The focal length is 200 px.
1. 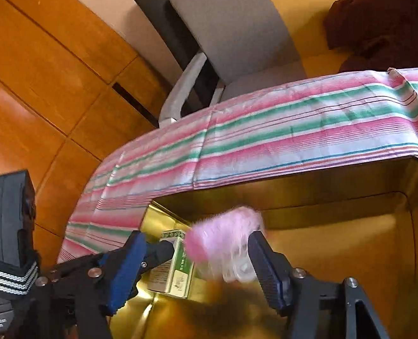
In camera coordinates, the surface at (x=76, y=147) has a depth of 71.1 centimeters.
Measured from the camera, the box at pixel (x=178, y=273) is 17.4 centimeters away.
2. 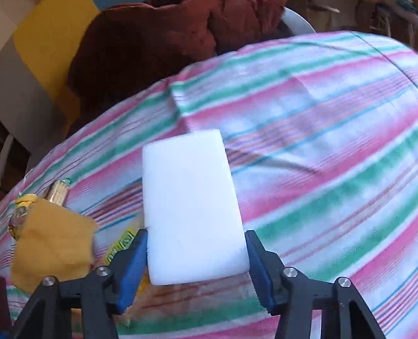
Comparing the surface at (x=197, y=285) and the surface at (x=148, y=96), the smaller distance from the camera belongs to the surface at (x=197, y=285).
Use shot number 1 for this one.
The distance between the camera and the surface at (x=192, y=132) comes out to 36.0 centimeters.
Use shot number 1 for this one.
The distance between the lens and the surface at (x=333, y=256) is 12.3 centimeters.
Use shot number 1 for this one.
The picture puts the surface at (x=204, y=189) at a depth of 18.4 centimeters.
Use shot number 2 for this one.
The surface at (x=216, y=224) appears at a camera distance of 10.5 centimeters.
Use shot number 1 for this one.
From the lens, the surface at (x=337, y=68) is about 47.9 centimeters away.
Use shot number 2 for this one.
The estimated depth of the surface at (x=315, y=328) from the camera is 8.3 centimeters.
